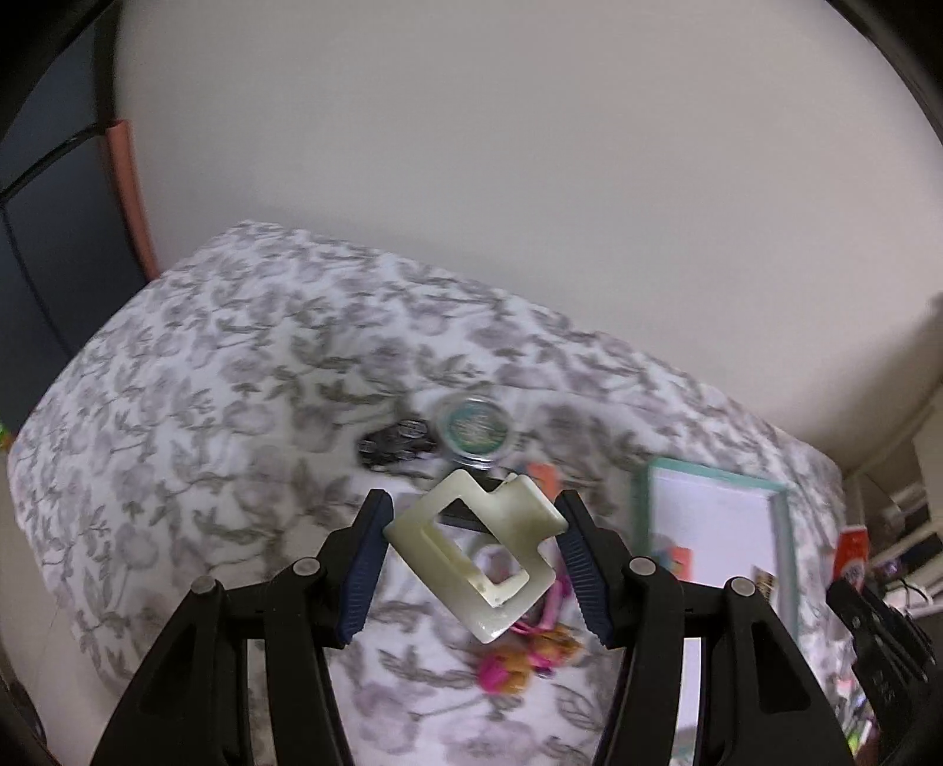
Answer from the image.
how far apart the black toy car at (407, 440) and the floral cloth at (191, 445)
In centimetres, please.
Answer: Looks like 23 cm.
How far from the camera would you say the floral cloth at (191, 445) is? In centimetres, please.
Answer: Roughly 29 cm from the viewpoint.
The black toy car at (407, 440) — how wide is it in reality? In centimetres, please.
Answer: Maybe 3 cm.
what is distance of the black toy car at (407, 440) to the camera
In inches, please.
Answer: Looks like 12 in.
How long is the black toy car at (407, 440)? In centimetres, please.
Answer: It's 7 cm long.
